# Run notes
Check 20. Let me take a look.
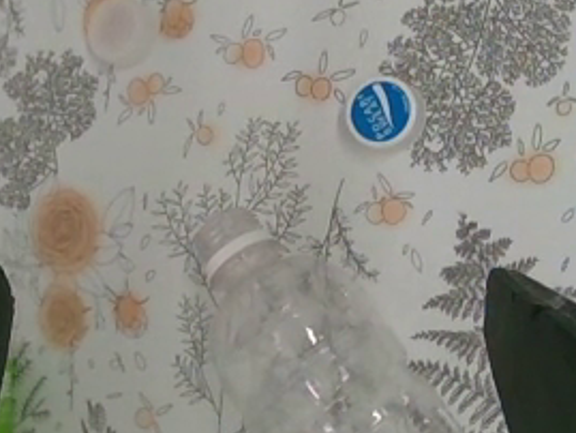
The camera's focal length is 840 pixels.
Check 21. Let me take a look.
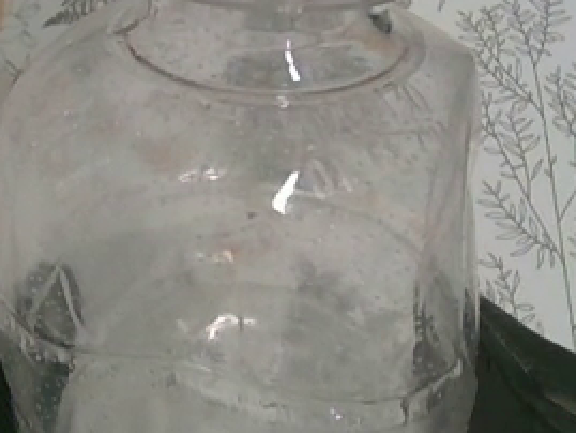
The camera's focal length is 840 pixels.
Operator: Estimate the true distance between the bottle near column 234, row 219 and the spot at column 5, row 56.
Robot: 36.2 cm
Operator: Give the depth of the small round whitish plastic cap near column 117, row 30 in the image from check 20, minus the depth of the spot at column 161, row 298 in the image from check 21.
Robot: 30.8 cm
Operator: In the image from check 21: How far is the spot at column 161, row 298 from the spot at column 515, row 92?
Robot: 29.6 cm
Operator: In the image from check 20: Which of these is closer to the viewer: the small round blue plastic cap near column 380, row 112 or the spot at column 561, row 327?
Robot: The spot at column 561, row 327
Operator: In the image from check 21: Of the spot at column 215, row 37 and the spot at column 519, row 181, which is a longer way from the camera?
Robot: The spot at column 519, row 181
